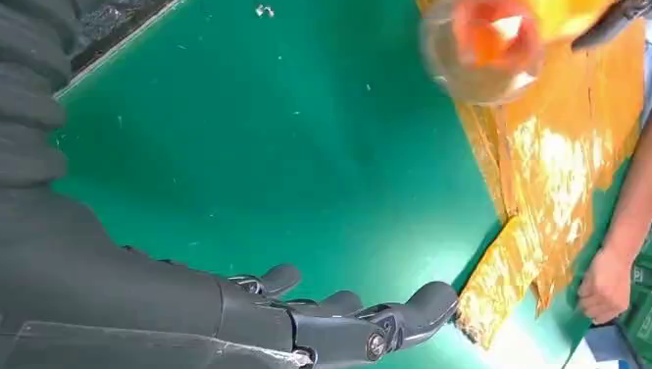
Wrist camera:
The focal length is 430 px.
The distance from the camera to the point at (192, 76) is 212 mm.
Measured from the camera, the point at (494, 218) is 439 mm away.
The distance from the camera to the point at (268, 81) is 238 mm.
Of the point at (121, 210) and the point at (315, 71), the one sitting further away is the point at (315, 71).
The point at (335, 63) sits 262 mm from the camera.
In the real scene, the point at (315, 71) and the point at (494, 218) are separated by 281 mm, point to point.
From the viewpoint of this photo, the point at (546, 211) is 502 mm away.
